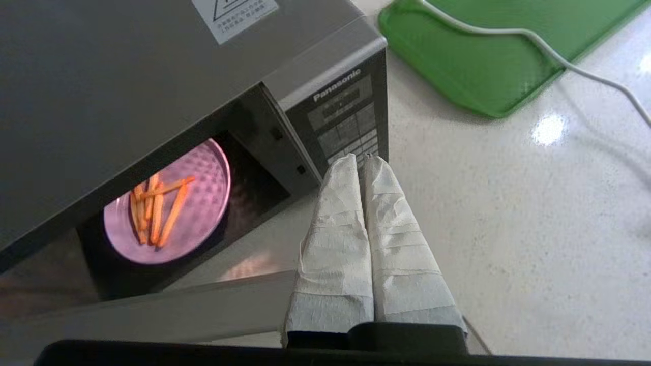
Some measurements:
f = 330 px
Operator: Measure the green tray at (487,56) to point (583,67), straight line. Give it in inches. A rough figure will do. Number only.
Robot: 5
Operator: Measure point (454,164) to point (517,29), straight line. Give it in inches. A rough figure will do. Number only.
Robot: 9
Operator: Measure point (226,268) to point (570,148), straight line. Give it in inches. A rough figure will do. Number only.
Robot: 20
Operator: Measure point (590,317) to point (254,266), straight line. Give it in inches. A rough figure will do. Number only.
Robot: 17
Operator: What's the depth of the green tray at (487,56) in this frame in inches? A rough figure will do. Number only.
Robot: 19
